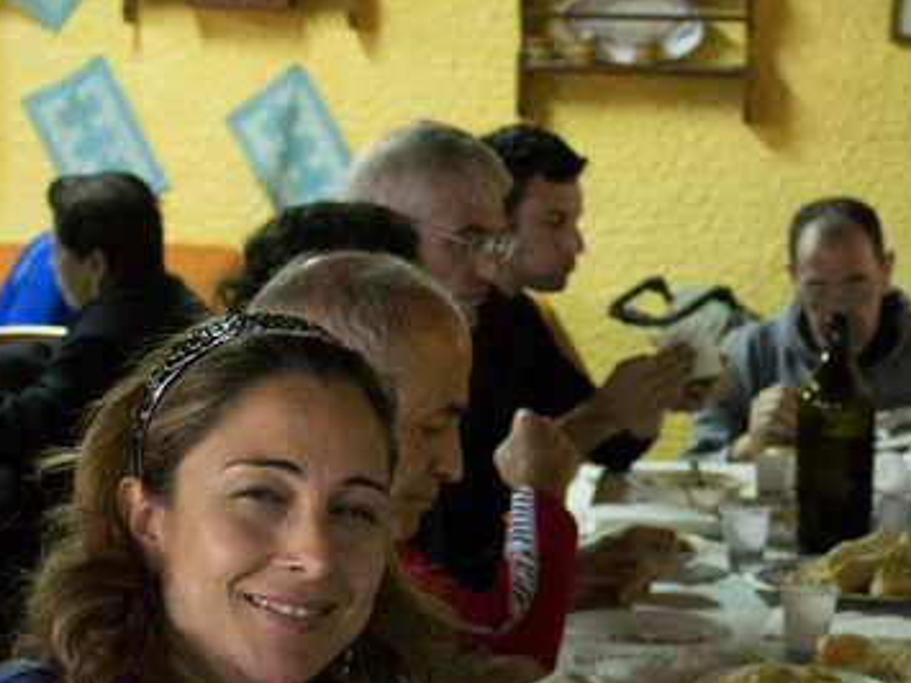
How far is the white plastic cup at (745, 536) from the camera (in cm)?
329.3
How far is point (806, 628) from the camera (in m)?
2.561
